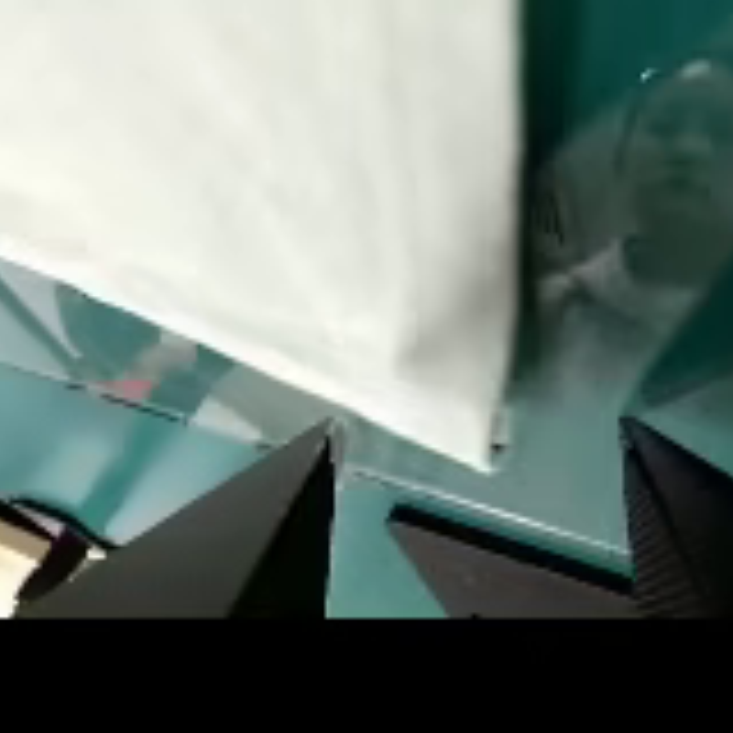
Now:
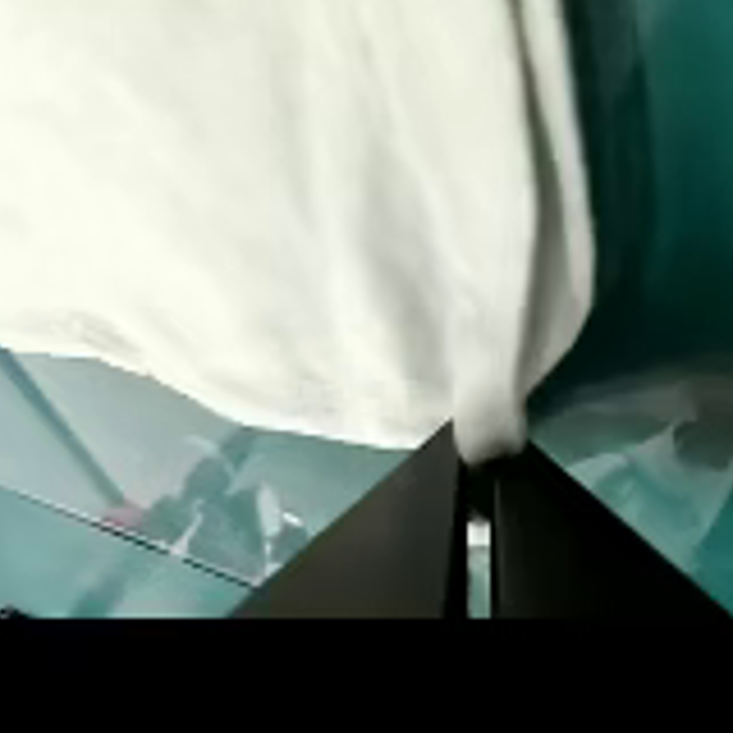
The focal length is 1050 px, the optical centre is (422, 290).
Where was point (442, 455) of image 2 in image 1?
on the gripper
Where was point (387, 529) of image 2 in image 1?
on the gripper
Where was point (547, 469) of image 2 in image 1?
on the gripper
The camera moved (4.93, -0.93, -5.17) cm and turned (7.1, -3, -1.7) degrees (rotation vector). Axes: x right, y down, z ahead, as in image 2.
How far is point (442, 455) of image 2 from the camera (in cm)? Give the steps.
Same point in image 1: it moves with the camera, so can't triangulate
Estimated depth: about 14.8 cm
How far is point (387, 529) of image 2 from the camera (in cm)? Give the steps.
Same point in image 1: it moves with the camera, so can't triangulate
Estimated depth: about 12.3 cm
